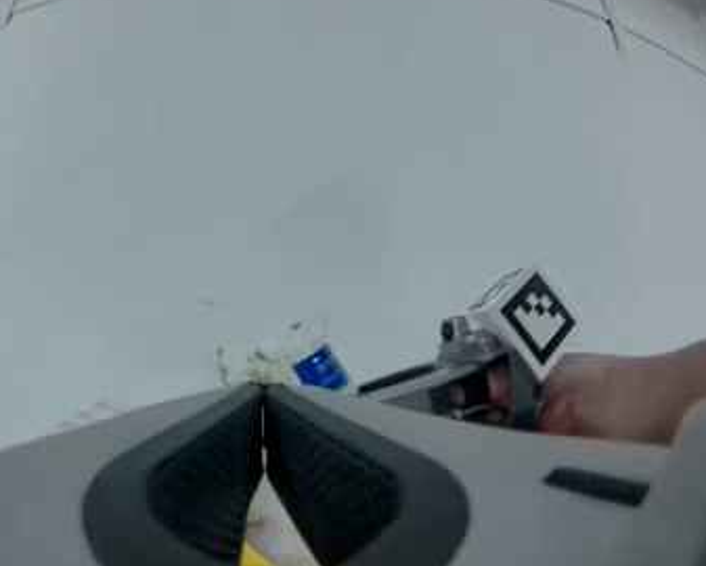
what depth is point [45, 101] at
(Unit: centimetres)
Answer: It's about 60.8 cm away.
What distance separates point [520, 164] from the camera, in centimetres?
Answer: About 80.4 cm from the camera.
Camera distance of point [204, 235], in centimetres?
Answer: Estimated at 70.5 cm.
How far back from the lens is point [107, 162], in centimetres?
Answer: I'd estimate 65.8 cm.
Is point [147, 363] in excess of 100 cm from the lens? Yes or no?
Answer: no
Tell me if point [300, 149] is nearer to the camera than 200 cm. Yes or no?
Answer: yes
